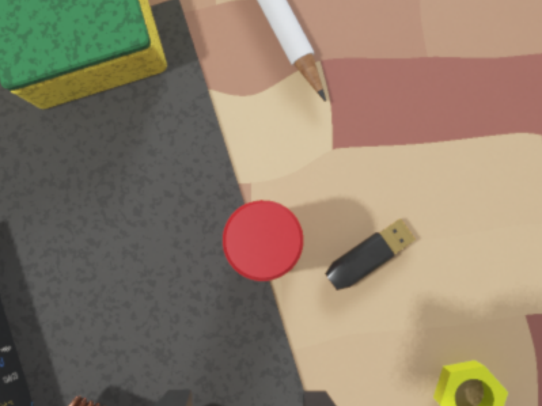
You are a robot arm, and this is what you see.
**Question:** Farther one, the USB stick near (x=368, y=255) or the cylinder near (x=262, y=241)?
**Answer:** The USB stick.

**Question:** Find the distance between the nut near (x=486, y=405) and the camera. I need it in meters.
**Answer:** Roughly 0.248 meters.

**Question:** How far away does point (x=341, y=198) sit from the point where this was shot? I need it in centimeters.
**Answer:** Roughly 26.6 centimeters.

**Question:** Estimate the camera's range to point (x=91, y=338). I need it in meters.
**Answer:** Roughly 0.263 meters.

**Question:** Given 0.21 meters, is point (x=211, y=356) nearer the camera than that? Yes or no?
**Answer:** No.

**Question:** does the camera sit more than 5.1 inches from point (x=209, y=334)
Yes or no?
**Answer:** Yes.

